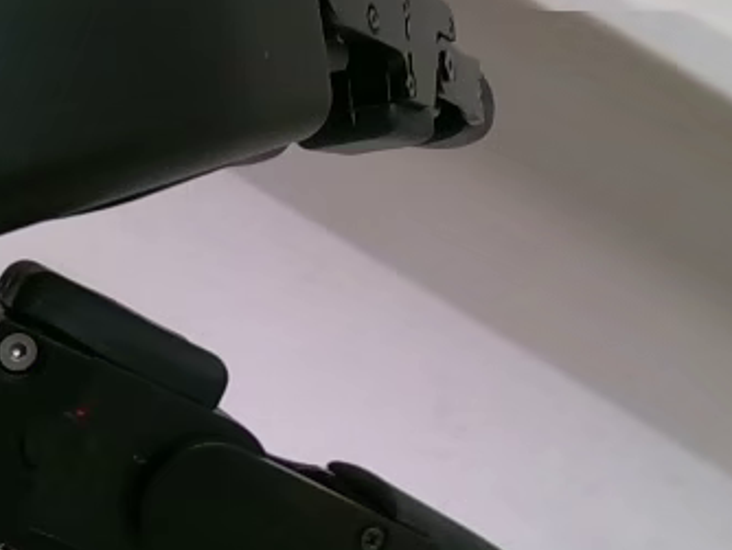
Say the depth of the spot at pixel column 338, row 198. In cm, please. 59.6 centimeters.
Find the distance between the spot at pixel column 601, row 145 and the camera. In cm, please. 57.0 centimeters.
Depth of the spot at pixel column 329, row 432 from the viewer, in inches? 16.0 inches.
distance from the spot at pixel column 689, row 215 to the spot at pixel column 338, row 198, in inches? 8.8 inches.
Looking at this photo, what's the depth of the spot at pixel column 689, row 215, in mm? 576 millimeters.
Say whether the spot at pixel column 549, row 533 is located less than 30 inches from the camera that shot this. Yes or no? Yes.
